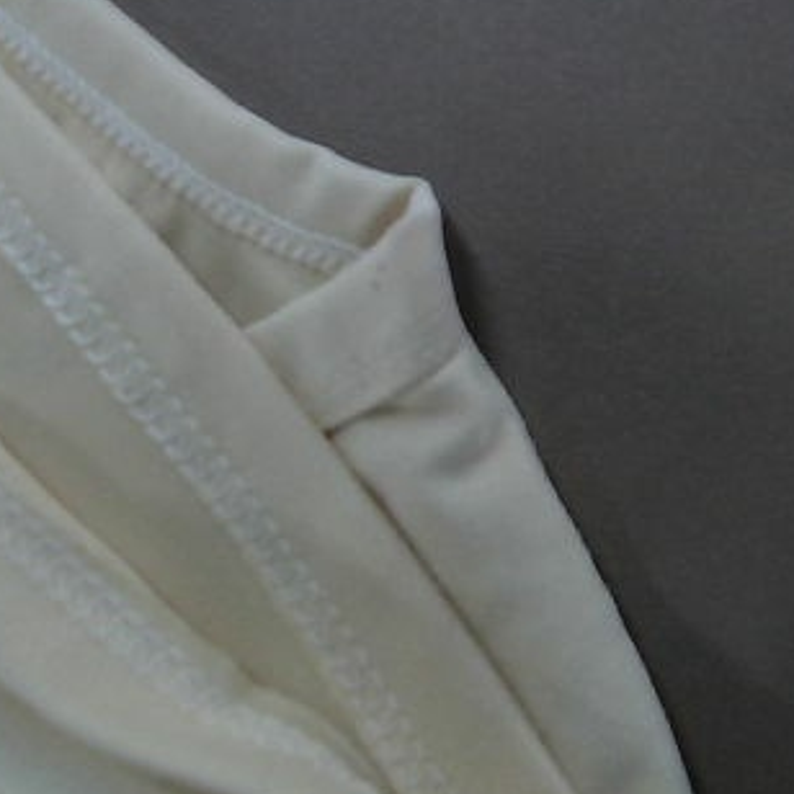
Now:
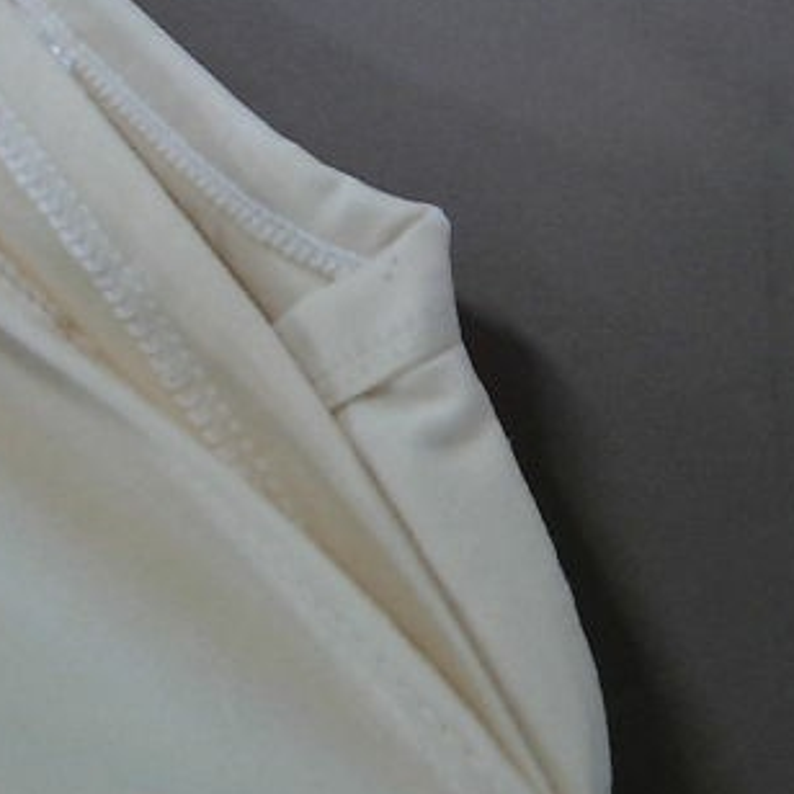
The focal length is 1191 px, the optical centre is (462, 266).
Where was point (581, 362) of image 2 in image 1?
[613, 393]
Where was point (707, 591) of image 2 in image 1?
[783, 694]
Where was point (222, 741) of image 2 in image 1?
out of view
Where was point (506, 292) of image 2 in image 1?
[515, 304]
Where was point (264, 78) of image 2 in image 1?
[206, 37]
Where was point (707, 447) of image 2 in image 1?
[780, 504]
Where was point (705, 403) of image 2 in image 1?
[776, 446]
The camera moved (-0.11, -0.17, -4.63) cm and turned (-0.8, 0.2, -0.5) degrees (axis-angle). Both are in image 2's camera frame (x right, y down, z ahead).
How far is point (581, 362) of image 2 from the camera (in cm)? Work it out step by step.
In image 1: (613, 393)
Lens distortion: small
With the camera's turn undone = (613, 393) rotated by (0.8, -0.2, 0.5) degrees = (608, 377)
Disparity in x = 608 - 581 = 27 px
Pixels from centre = 608 - 462 = 146 px
Depth = (focal length * move right - pixels from centre * move ahead) / disparity = (1191 * (-0.11) - 146 * (-4.63)) / 27 = (-131.01 - (-675.98)) / 27 = 544.97 / 27 = 20.2 cm
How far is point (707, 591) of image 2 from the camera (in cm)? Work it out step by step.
In image 1: (783, 694)
Lens distortion: small
With the camera's turn undone = (783, 694) rotated by (0.8, -0.2, 0.5) degrees = (773, 678)
Disparity in y = 678 - 591 = 87 px
Pixels from centre = 678 - 266 = 412 px
Depth = (focal length * move down - pixels from centre * move ahead) / disparity = (1191 * (-0.17) - 412 * (-4.63)) / 87 = (-202.47 - (-1907.56)) / 87 = 1705.09 / 87 = 19.6 cm
